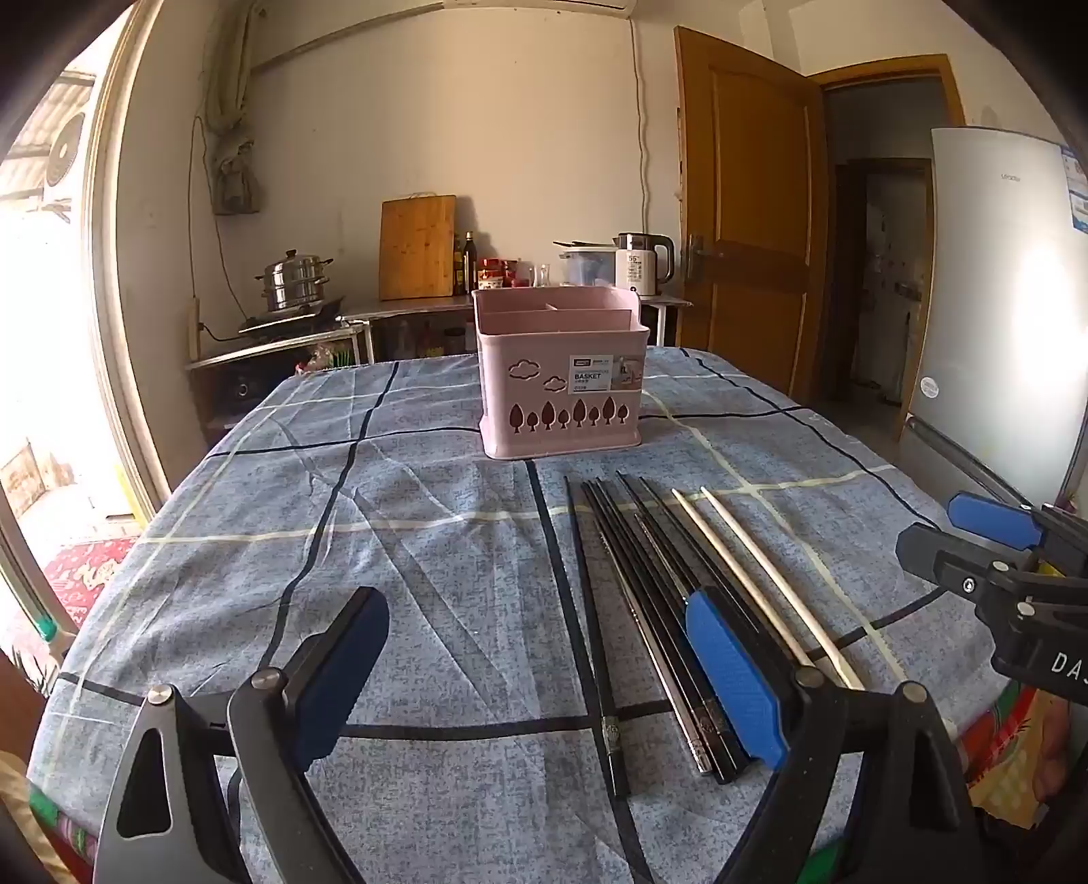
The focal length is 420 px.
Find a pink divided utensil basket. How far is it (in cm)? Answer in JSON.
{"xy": [561, 354], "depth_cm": 33.7}
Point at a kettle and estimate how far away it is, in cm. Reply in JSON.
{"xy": [636, 259], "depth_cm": 125.3}
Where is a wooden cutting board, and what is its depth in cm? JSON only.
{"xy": [417, 228], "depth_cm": 143.2}
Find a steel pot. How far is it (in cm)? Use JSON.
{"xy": [296, 281], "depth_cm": 120.3}
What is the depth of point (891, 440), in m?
2.145
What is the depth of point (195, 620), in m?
0.186
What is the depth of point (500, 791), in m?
0.131
